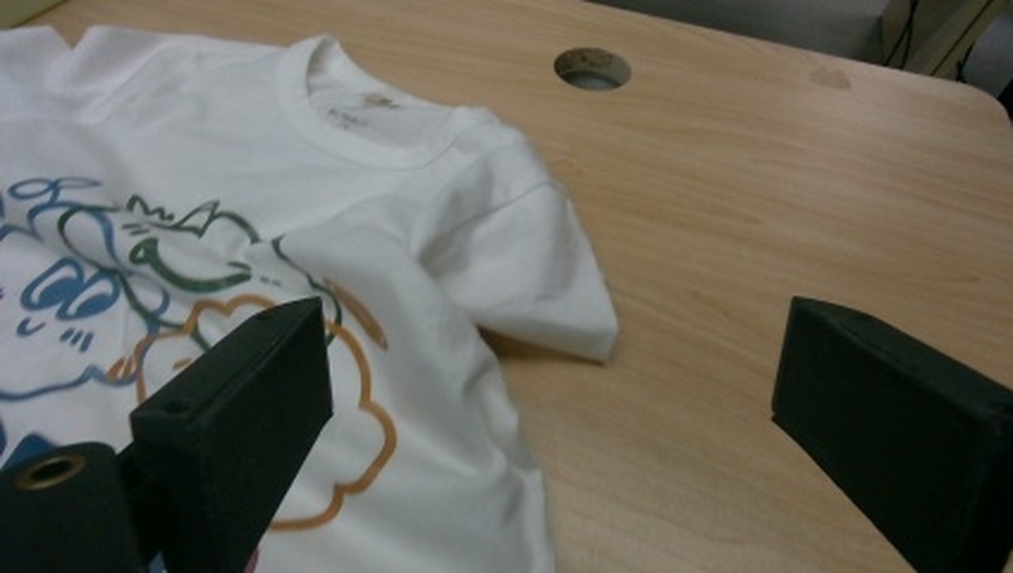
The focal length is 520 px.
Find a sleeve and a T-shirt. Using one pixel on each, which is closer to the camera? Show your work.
Sleeve: pixel (512, 266), depth ~ 19.7 cm
T-shirt: pixel (232, 182), depth ~ 25.9 cm
Compare the depths: 19.7 < 25.9
Closer: sleeve
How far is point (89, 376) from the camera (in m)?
0.193
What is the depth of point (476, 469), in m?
0.180
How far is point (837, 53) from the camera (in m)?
1.416
